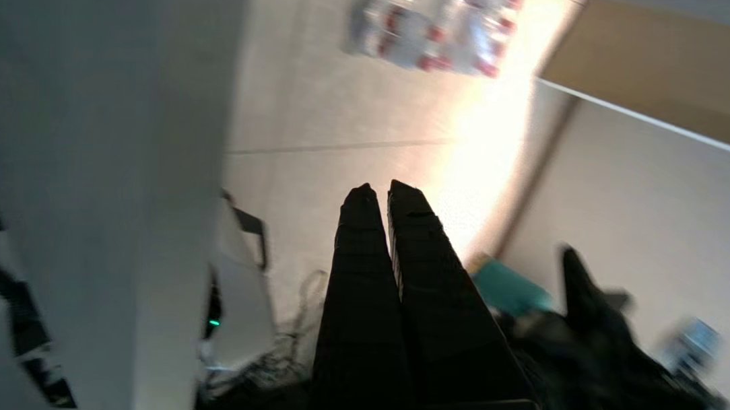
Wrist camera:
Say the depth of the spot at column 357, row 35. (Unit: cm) Its depth is about 111.5 centimeters.
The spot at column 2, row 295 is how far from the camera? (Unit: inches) About 22.4 inches.
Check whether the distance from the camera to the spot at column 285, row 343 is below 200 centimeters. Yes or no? Yes.
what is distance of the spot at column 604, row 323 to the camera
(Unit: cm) Roughly 43.4 centimeters from the viewpoint.
